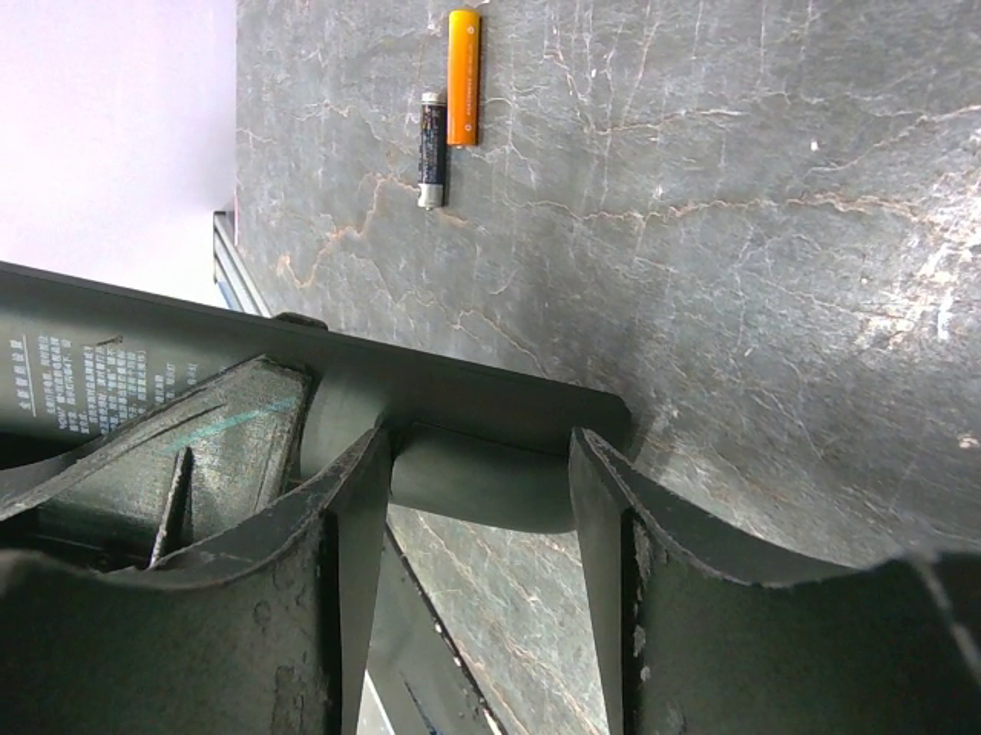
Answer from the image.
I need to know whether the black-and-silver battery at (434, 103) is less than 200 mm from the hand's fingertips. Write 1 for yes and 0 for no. 1
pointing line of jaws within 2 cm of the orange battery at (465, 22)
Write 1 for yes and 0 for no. 0
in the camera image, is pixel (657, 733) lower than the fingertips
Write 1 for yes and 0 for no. 1
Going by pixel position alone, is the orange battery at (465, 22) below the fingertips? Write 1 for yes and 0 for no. 0
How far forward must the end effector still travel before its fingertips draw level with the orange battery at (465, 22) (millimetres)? 134 mm
